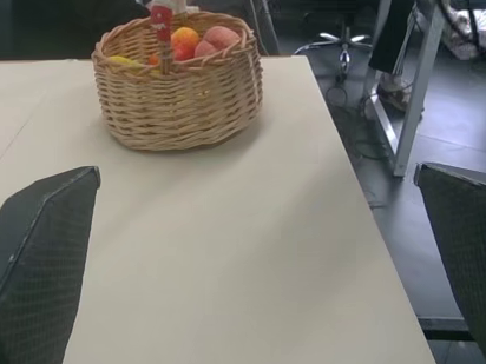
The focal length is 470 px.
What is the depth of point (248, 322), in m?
0.336
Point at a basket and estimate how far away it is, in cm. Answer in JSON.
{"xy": [176, 104], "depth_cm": 49.0}
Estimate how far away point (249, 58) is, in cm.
52.0
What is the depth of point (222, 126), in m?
0.518
